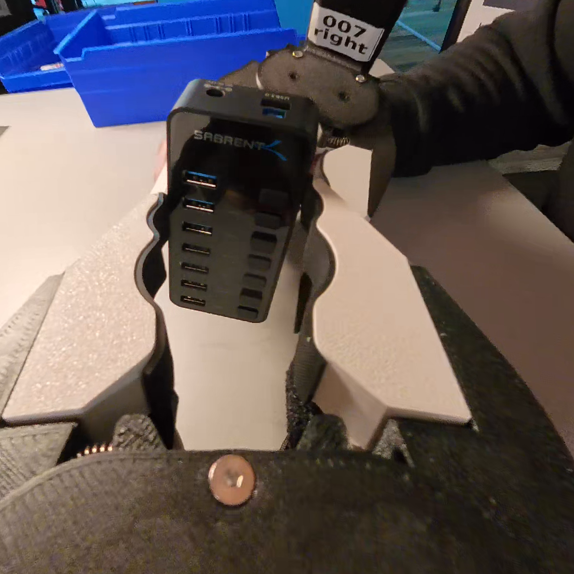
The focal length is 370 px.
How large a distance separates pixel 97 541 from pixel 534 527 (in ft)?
0.18

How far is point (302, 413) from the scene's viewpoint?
22.5 cm

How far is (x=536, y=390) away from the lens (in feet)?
0.81

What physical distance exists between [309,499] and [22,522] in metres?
0.04

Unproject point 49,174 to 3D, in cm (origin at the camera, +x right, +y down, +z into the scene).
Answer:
(-27.2, -12.8, 37.5)

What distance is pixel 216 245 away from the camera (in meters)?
0.14

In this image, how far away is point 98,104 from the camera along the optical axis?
0.41 m

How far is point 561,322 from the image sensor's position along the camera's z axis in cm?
27.6

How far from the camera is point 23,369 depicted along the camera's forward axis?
0.07m

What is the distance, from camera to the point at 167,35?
1.743 feet

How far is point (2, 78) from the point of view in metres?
0.54

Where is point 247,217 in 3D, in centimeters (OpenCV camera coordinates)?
(-1.6, -2.6, 13.3)

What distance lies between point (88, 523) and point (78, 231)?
1.075 ft

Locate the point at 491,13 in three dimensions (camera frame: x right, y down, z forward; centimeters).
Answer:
(32.8, -45.1, 60.2)

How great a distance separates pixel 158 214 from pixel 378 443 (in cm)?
8.7

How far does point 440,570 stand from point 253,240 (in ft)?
0.35

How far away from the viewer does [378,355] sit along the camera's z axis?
7.8cm
